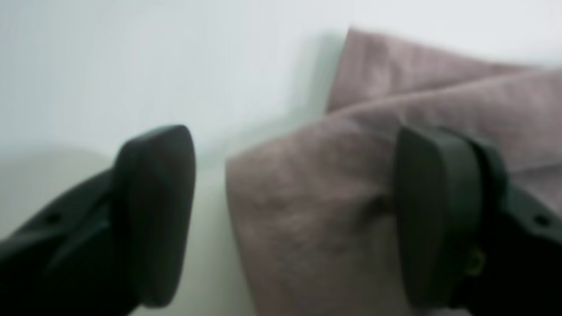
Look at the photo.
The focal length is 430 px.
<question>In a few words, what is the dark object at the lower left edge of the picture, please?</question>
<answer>A gripper finger</answer>
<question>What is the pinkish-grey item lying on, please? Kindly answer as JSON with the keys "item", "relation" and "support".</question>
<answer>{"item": "pinkish-grey item", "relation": "on", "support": "pale, whitish surface"}</answer>
<question>How far away does point (13,259) sit from the point where this was shot?</question>
<answer>6.4 centimeters</answer>
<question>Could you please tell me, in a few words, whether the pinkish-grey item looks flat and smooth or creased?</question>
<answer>Creased, with soft folds</answer>
<question>How far into the scene is point (368,218), counting from the camera?</question>
<answer>11.3 centimeters</answer>
<question>Quick one: depth of the point at pixel (320,229)?</question>
<answer>11.3 centimeters</answer>
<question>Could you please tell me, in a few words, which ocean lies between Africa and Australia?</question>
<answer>The Indian Ocean</answer>
